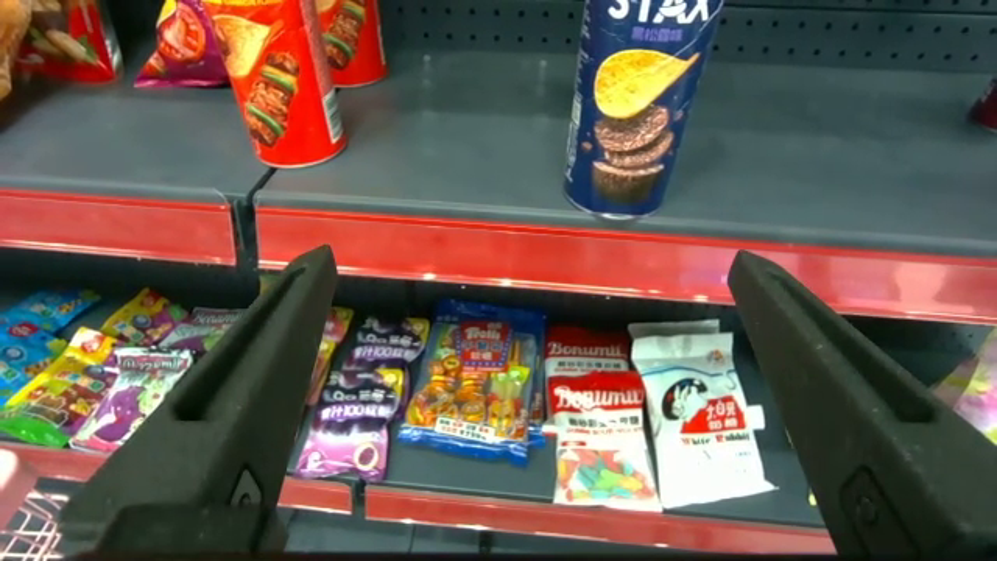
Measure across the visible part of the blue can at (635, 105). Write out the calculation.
Physical size: about 6.1 cm
Opposite edges: (574, 98), (687, 112)
Apparent size = sqrt((687 - 574)^2 + (112 - 98)^2) = 114 px
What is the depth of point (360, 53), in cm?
44.7
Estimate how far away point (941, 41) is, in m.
0.494
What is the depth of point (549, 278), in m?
0.318
